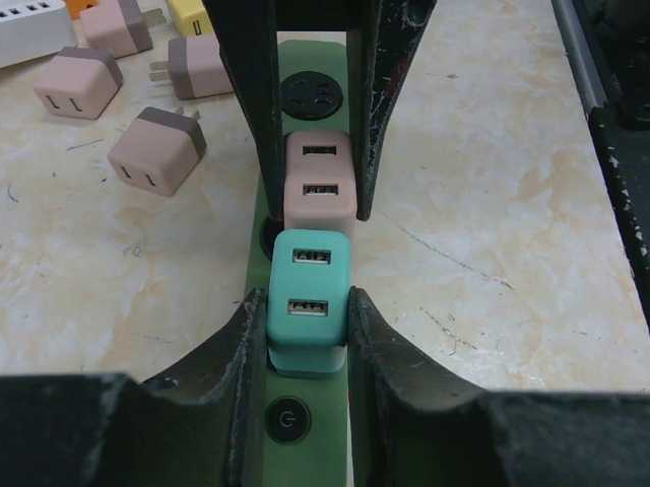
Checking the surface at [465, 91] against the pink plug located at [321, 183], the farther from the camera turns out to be the surface at [465, 91].
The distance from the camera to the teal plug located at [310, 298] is 14 cm.
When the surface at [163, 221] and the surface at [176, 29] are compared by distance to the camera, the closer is the surface at [163, 221].
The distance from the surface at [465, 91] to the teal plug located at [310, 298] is 24 cm.
